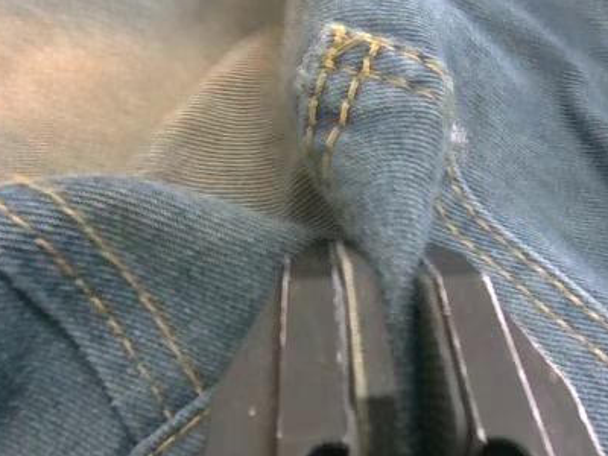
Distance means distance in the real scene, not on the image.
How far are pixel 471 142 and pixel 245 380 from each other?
0.08 metres

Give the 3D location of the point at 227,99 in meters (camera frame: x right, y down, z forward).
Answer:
(-0.015, -0.025, 0.118)

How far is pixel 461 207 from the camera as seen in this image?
111mm

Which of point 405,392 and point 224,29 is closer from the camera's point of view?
point 405,392

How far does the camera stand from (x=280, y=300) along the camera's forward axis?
0.238 ft

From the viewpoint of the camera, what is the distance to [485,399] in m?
0.06

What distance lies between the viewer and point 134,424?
8.5 cm

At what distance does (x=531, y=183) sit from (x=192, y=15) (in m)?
0.09

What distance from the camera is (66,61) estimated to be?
0.14 metres

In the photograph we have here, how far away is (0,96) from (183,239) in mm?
67

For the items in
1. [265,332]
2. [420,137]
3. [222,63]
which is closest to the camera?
[265,332]

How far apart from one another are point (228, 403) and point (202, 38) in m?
0.10

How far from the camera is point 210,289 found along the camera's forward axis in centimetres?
9.0

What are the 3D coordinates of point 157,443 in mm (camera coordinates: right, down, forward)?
(-20, 30, 84)

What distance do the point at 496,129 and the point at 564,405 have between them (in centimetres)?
7.8

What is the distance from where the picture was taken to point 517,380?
0.06m

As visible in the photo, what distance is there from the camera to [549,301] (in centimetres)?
10.5

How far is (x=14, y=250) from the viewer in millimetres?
82

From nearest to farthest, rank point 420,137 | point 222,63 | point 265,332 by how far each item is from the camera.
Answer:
point 265,332 < point 420,137 < point 222,63

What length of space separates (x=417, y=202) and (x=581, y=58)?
8.5 cm

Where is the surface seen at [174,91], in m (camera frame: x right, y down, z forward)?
(-0.029, -0.030, 0.136)

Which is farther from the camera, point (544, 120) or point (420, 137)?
point (544, 120)

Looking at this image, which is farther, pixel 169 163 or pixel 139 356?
pixel 169 163
